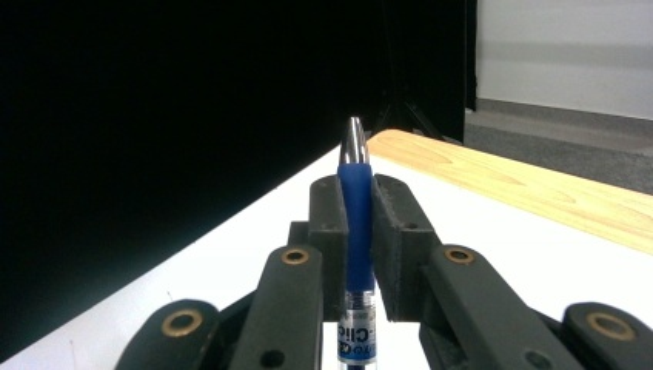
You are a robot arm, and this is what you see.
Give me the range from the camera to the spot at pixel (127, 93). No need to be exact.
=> About 60 centimeters.
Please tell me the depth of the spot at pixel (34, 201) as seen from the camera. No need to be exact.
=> About 54 centimeters.
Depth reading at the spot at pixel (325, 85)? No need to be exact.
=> About 102 centimeters.
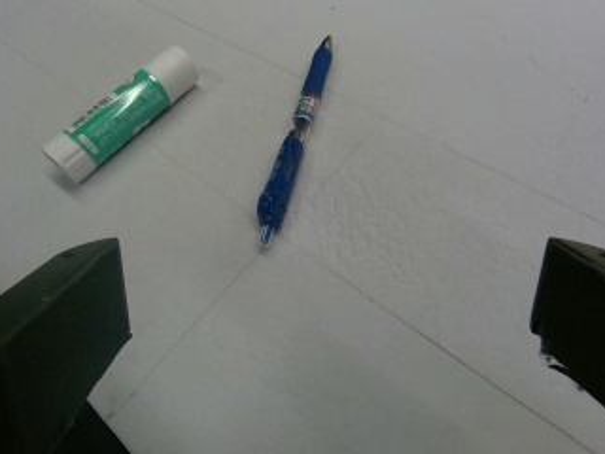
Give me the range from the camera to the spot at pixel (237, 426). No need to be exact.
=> About 16 centimeters.
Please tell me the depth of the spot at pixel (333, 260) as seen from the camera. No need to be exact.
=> About 19 centimeters.
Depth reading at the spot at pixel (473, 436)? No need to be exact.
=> About 15 centimeters.
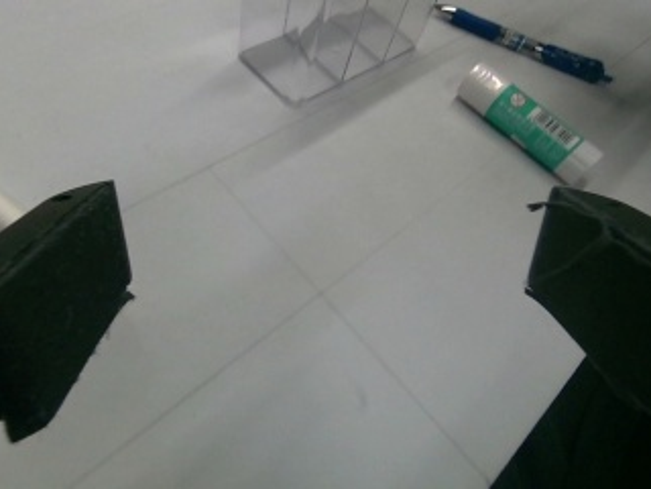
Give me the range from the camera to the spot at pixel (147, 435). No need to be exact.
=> About 17 centimeters.
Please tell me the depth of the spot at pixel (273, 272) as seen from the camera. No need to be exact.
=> About 21 centimeters.
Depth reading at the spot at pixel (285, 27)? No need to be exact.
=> About 25 centimeters.
